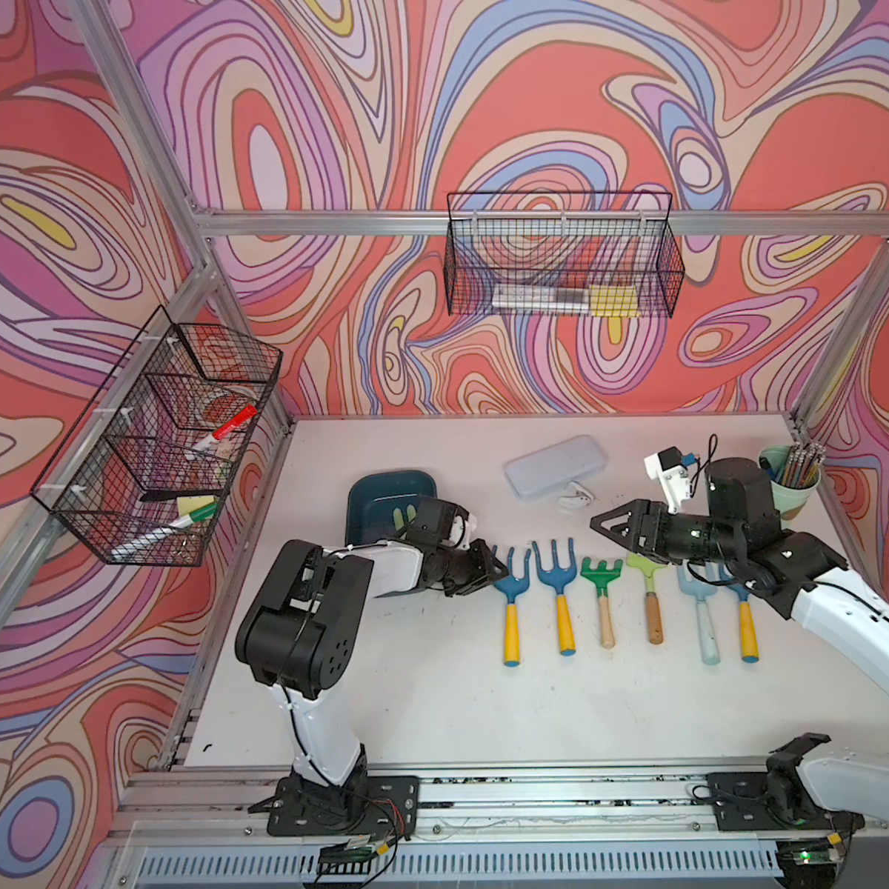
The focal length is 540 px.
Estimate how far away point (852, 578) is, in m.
0.530
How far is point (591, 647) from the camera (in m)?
0.902
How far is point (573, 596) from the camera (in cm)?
94.9
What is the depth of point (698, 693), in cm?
85.6
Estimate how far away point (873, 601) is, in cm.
50.9
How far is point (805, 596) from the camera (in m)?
0.527
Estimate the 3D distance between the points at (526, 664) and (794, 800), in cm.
40.0
